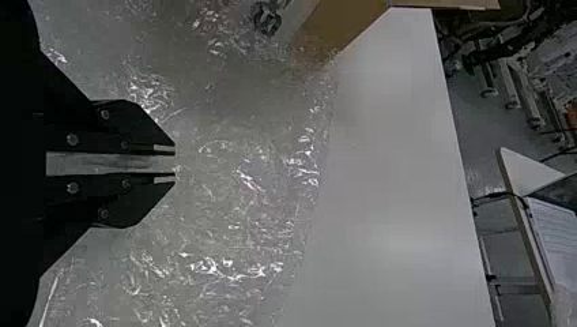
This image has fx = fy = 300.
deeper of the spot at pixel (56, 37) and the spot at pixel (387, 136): the spot at pixel (387, 136)
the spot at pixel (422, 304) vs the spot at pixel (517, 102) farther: the spot at pixel (517, 102)
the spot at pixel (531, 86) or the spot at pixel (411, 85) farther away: the spot at pixel (531, 86)
